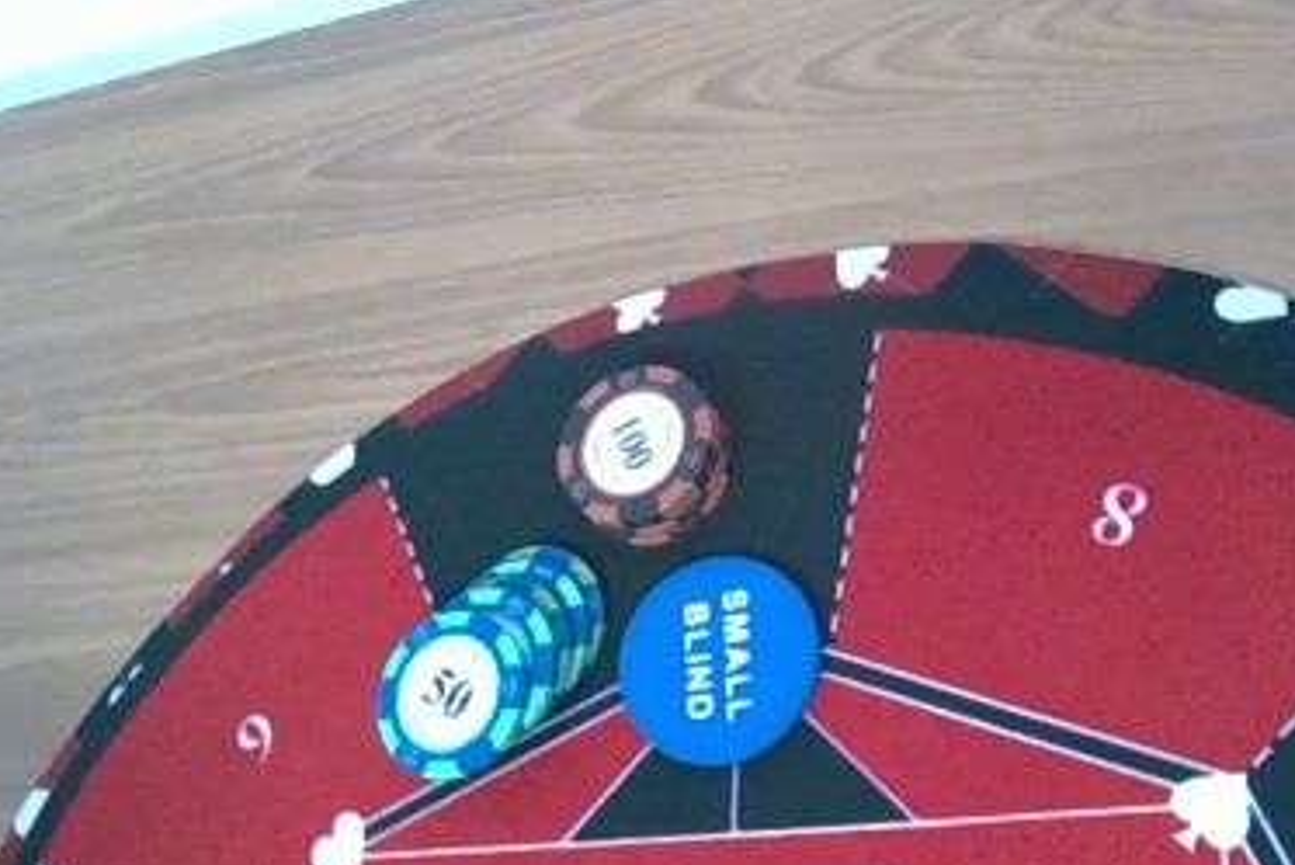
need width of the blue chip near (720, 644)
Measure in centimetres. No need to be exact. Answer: 5
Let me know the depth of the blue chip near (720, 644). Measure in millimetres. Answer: 307
